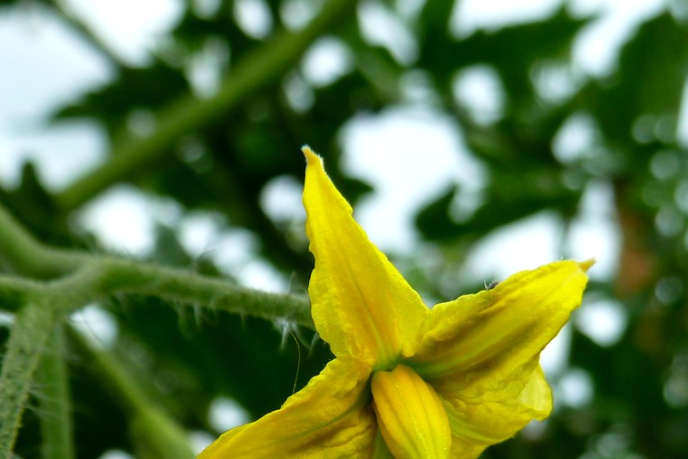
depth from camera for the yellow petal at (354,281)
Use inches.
Approx. 3 in
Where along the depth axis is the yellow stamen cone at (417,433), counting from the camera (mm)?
Approx. 72 mm
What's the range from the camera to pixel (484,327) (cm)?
Approx. 7 cm
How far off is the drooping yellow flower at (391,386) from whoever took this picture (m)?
Approx. 0.07 m
